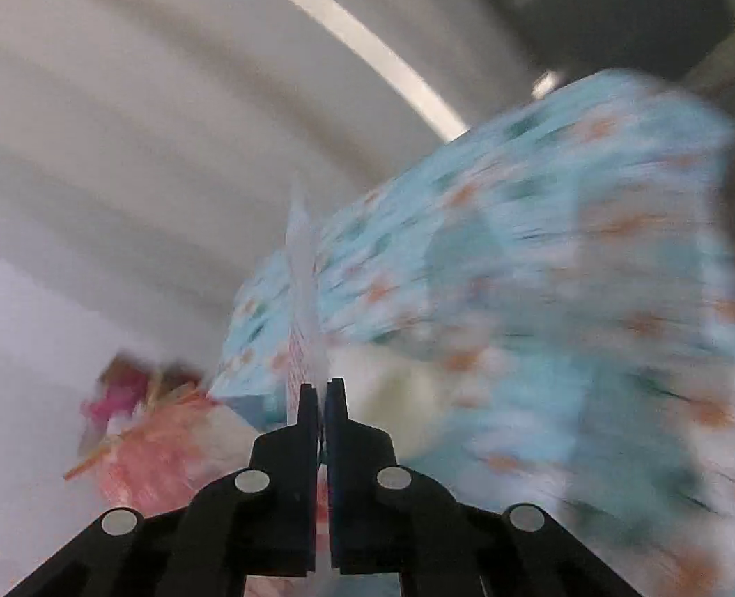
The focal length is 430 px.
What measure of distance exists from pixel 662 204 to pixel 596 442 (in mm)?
145

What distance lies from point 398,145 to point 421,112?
0.13 meters

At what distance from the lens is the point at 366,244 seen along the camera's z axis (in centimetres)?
42.7

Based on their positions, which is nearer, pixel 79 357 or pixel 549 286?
pixel 549 286

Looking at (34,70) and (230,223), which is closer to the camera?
(34,70)

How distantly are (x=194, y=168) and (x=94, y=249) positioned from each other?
0.51 metres

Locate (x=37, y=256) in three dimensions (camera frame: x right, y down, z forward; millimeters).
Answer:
(-1085, -140, 1111)

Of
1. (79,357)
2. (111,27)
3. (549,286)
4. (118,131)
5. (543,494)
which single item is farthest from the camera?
(79,357)

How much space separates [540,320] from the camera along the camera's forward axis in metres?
0.25

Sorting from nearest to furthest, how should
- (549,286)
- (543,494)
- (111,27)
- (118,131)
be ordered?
(543,494) < (549,286) < (111,27) < (118,131)

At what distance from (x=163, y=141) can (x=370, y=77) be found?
2.069ft

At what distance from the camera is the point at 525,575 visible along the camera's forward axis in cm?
5.2

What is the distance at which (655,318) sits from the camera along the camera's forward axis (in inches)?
7.55

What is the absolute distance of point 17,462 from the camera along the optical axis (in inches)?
44.34

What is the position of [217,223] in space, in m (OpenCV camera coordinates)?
(-0.500, -0.250, 1.361)

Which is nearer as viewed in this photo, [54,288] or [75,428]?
[54,288]

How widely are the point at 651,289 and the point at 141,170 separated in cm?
135.5

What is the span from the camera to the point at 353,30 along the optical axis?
2.951 feet

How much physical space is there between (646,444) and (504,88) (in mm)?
1087

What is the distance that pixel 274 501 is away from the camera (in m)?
0.07

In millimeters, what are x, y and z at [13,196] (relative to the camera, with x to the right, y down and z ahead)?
(-1212, -355, 1082)

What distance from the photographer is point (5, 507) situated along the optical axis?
1.02 metres

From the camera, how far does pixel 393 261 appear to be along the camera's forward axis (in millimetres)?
380
